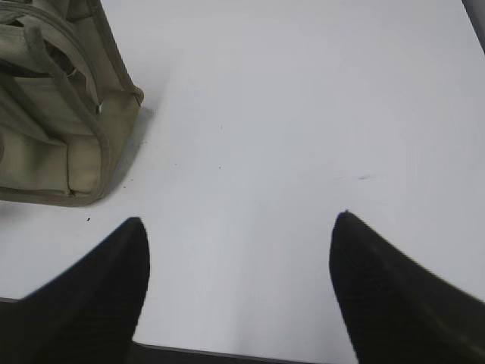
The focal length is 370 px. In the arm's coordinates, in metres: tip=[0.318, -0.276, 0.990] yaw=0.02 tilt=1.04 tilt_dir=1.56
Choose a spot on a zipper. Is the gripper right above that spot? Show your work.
Zipper: pixel (56, 23)
Going straight down, the gripper lands at: (224, 355)
Gap right in the picture ≈ -0.132 m
Gap up in the picture ≈ 0.205 m
Picture right, in the arm's axes = (cos(yaw), sin(yaw)) = (cos(0.02), sin(0.02)) = (1.000, 0.020)
Picture up, in the arm's axes = (-sin(yaw), cos(yaw)) = (-0.020, 1.000)
Move = gap right · picture right + gap up · picture up = -0.132 · (1.000, 0.020) + 0.205 · (-0.020, 1.000) = (-0.136, 0.202) m
Target = tip + move = (0.318, -0.276) + (-0.136, 0.202) = (0.182, -0.074) m
Distance to move = √((-0.136)² + 0.202²) = 0.244 m
Lined up (within 0.02 m)? 0.244 ≥ 0.02, so no
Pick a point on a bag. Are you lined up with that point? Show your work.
Bag: pixel (71, 100)
Going straight down, the gripper lands at: (224, 355)
Gap right in the picture ≈ -0.127 m
Gap up in the picture ≈ 0.171 m
Picture right, in the arm's axes = (cos(yaw), sin(yaw)) = (cos(0.02), sin(0.02)) = (1.000, 0.020)
Picture up, in the arm's axes = (-sin(yaw), cos(yaw)) = (-0.020, 1.000)
Move = gap right · picture right + gap up · picture up = -0.127 · (1.000, 0.020) + 0.171 · (-0.020, 1.000) = (-0.130, 0.168) m
Target = tip + move = (0.318, -0.276) + (-0.130, 0.168) = (0.188, -0.108) m
Distance to move = √((-0.130)² + 0.168²) = 0.212 m
Lined up (within 0.02 m)? 0.212 ≥ 0.02, so no
